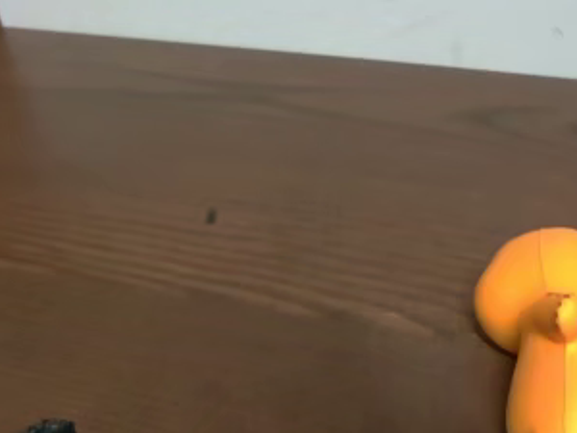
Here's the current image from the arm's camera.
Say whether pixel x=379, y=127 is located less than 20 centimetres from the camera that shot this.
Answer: no
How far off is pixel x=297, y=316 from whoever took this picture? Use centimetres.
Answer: 33.7
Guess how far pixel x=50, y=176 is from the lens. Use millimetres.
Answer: 470
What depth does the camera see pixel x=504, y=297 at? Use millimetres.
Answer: 277
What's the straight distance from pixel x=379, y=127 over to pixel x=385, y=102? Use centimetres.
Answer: 4.5
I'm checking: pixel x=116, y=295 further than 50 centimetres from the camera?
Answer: no
